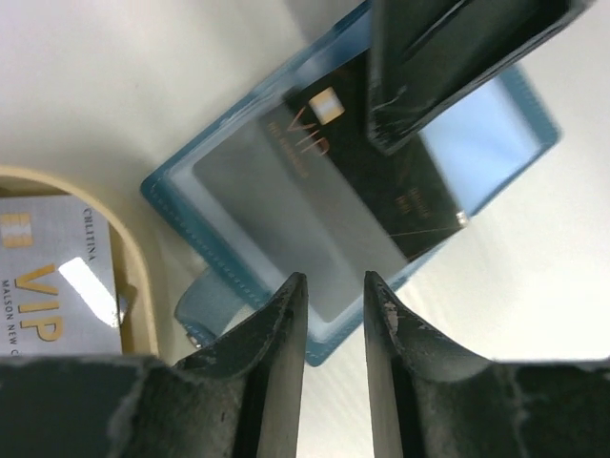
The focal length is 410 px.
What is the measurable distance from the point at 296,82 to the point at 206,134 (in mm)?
40

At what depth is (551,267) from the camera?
19.8 centimetres

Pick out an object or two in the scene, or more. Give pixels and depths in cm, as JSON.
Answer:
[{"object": "tan tray", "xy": [134, 259], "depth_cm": 12.4}, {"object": "dark credit card", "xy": [388, 182], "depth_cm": 17.0}, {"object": "silver VIP credit card", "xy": [16, 277], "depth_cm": 14.5}]

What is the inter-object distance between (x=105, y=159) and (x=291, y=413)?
4.66 inches

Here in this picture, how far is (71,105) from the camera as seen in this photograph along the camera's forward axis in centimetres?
15.8

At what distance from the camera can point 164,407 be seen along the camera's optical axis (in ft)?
0.125

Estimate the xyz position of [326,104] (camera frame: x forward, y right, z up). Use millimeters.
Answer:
(162, 9, 49)

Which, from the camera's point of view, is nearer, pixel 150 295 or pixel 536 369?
pixel 536 369

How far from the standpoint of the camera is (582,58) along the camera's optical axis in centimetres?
19.2

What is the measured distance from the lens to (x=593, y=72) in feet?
0.634

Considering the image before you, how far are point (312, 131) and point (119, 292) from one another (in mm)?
93

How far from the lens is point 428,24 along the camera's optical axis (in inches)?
5.01

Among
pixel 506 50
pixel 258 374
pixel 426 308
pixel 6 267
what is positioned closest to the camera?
pixel 258 374

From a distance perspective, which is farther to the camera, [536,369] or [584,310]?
[584,310]

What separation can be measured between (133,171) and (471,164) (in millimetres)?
138

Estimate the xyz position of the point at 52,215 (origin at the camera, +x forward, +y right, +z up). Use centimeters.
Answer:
(14.6, -8.5, 0.5)

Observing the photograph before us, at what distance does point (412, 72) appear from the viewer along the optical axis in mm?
139

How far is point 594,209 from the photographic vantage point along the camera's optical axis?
0.200m
